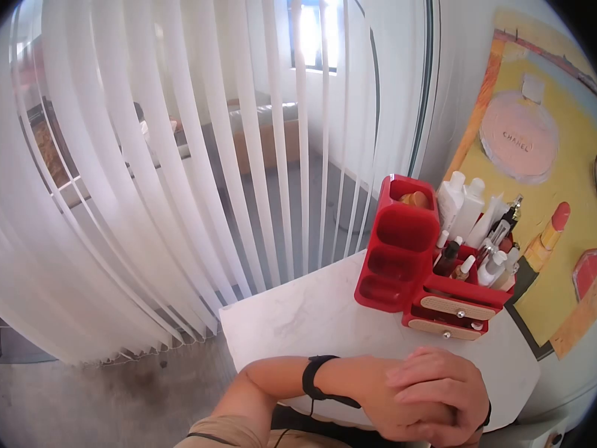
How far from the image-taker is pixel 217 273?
0.904 meters

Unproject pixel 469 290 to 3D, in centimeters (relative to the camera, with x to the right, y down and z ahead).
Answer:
(33.7, 12.4, 34.0)

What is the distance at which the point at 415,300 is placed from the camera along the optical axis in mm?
406

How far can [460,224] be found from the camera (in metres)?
0.380

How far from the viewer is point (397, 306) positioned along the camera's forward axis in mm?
469

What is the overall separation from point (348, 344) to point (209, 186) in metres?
0.587

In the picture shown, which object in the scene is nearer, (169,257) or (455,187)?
(455,187)

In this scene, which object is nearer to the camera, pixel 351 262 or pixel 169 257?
pixel 351 262

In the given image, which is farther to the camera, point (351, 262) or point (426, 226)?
point (351, 262)

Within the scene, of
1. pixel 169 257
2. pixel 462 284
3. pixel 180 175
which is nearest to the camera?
pixel 462 284

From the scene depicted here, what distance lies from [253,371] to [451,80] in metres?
1.368

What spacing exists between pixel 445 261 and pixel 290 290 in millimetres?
356

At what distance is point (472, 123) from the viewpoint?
69.0 cm

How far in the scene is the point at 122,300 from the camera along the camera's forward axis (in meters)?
0.721

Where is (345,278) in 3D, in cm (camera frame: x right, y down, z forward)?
(12.0, 13.7, 56.1)

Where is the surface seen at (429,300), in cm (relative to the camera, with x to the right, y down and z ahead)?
(26.3, 14.7, 38.2)

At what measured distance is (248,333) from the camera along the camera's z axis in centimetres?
46.5

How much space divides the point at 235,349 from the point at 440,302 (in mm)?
446

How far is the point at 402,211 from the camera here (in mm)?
369

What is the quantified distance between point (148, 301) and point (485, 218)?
1.270 m

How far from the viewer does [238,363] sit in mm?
409

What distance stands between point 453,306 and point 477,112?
2.774ft

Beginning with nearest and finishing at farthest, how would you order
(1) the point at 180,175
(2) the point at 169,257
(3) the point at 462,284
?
(3) the point at 462,284, (1) the point at 180,175, (2) the point at 169,257
